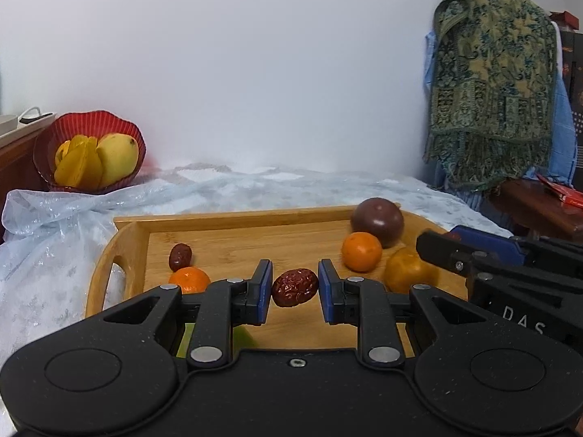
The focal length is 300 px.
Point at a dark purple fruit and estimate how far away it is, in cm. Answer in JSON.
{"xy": [376, 216], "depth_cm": 33.0}
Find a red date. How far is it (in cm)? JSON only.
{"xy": [295, 286], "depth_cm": 13.6}
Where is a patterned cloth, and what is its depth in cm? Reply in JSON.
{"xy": [492, 99], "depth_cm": 66.3}
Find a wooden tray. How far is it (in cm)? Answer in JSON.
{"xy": [229, 244], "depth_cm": 31.6}
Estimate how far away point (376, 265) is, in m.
0.288
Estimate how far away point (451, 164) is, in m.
0.640
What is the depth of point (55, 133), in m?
0.416
